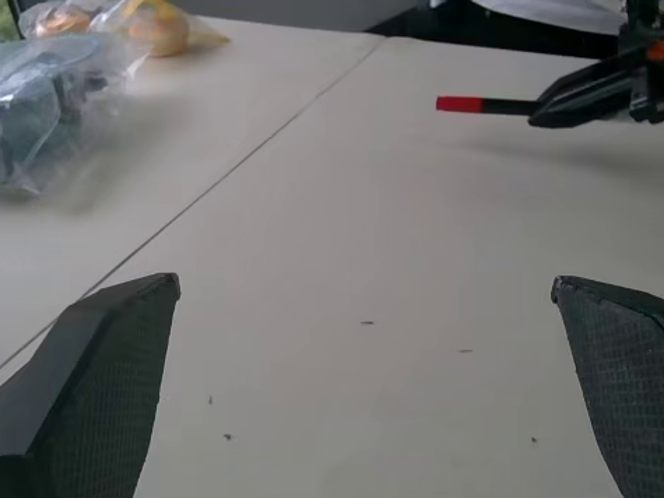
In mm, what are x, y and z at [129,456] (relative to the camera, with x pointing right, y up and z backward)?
(-29, -29, -76)

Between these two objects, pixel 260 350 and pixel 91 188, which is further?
pixel 91 188

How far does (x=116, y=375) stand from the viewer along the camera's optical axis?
0.073m

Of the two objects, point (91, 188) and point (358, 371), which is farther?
point (91, 188)

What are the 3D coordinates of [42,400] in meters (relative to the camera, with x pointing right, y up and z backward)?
(-0.033, -0.017, -0.061)

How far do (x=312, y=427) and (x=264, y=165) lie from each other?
0.719 feet

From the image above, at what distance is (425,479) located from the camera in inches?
8.16

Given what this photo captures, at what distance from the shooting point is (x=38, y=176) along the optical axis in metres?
0.342

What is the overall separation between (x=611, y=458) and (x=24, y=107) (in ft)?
1.297

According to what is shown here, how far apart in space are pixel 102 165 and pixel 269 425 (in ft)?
0.853

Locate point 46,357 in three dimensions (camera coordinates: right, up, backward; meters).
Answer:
(-0.036, -0.014, -0.067)

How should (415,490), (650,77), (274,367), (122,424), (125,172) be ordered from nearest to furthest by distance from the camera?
(122,424) → (415,490) → (274,367) → (650,77) → (125,172)

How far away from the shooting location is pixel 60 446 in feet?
0.196

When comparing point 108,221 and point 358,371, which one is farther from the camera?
point 108,221

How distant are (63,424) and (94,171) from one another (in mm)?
369

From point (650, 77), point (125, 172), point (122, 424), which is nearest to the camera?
point (122, 424)

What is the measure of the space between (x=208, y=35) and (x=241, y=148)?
241 mm

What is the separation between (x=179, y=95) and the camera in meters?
0.498

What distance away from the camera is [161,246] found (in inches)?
12.71

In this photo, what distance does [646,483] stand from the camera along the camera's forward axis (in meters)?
0.076

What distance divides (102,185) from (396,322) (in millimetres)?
233

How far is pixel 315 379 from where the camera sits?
0.244 m

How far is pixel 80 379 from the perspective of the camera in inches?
2.52
